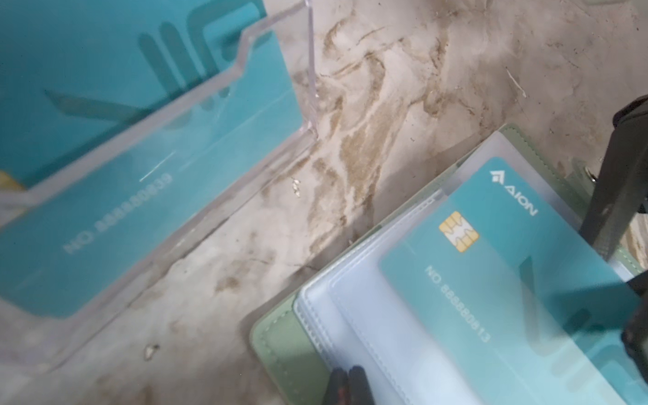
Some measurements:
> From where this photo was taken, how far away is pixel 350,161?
About 12.5 cm.
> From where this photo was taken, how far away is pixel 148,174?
About 8.1 cm.
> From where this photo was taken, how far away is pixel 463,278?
About 9.4 cm.
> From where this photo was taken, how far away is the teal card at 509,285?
About 9.1 cm.
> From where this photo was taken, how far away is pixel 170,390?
About 8.8 cm.
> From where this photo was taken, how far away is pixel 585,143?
About 17.4 cm.
